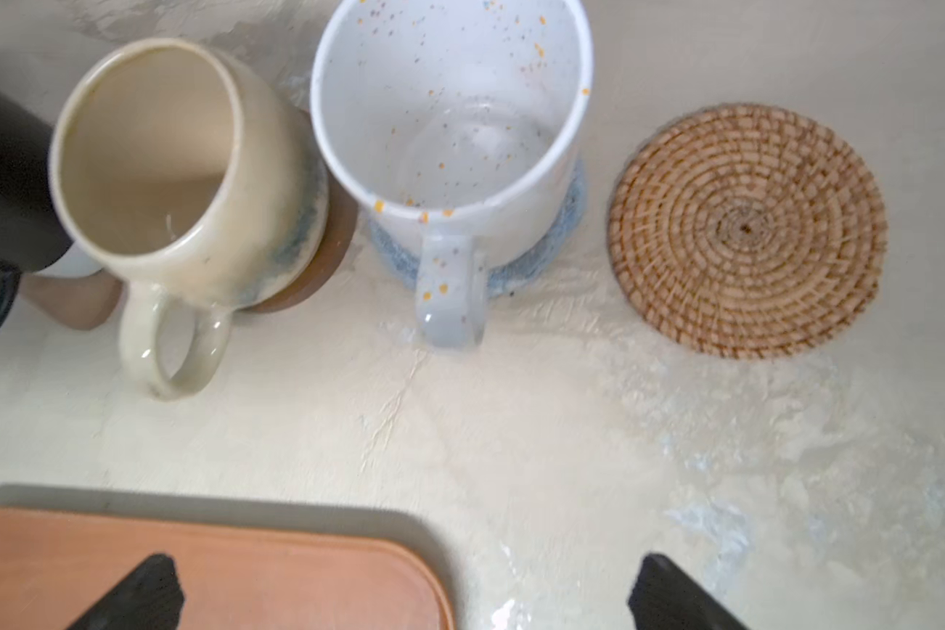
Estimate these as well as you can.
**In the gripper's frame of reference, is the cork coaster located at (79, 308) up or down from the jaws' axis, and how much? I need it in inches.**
1.8 down

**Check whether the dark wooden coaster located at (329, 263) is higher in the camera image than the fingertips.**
yes

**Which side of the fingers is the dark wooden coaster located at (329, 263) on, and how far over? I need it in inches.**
1.5 left

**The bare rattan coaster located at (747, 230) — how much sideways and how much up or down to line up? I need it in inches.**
6.0 right, 0.8 up

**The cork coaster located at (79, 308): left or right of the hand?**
left

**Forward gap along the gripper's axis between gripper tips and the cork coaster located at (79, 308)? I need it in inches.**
8.1

